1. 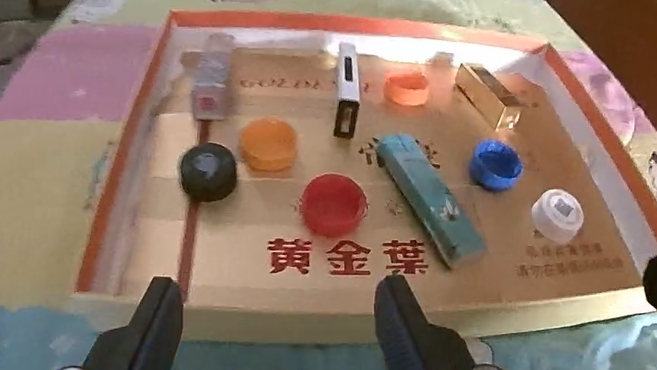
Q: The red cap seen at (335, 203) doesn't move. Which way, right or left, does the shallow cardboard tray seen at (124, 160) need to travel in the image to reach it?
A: Right
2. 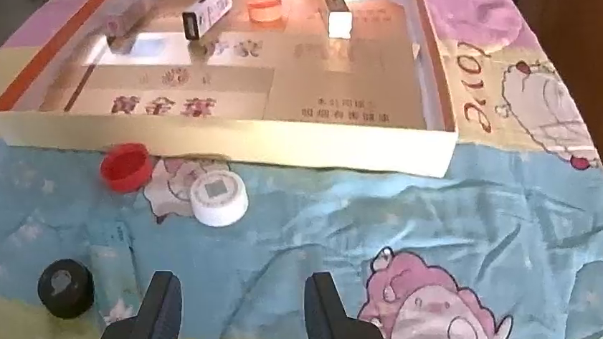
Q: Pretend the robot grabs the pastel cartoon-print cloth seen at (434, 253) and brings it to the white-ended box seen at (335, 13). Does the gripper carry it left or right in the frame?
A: Left
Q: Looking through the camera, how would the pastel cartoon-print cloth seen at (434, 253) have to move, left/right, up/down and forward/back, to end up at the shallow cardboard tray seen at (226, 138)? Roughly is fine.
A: Left by 10 centimetres, then up by 6 centimetres, then forward by 4 centimetres
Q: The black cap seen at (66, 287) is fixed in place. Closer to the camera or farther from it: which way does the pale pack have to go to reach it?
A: Closer
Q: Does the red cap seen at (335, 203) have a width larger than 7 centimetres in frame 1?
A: No
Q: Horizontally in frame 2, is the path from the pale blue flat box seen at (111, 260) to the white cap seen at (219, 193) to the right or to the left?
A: Right
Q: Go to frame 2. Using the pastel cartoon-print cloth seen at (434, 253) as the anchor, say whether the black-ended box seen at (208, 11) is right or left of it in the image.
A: Left
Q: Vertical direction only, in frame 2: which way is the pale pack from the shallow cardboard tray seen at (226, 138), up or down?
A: Up
